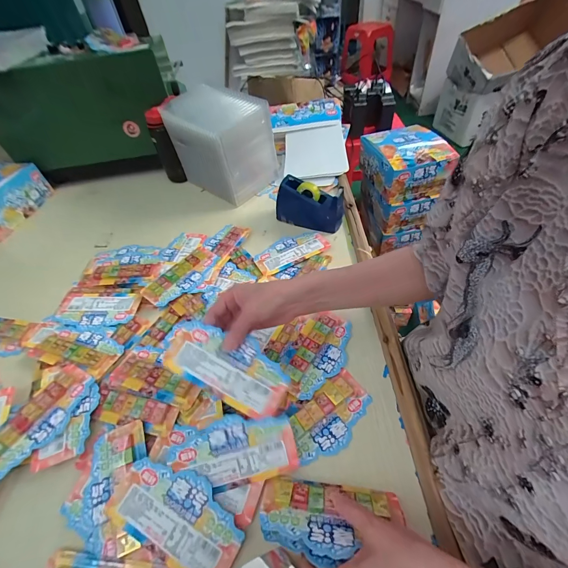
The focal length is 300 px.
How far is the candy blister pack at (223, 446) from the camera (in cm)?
35.5
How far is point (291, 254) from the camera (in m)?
0.59
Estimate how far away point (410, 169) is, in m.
0.70
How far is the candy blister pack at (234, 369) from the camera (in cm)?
36.7
